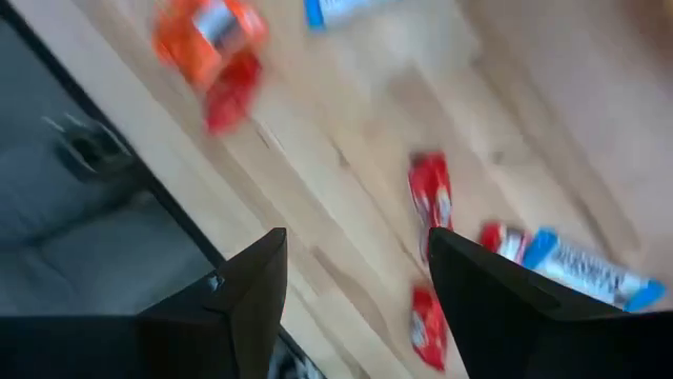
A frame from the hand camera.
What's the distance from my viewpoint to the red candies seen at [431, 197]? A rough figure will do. about 265 mm
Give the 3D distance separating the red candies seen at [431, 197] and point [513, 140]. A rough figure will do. about 71 mm
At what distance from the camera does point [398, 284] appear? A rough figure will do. about 321 mm
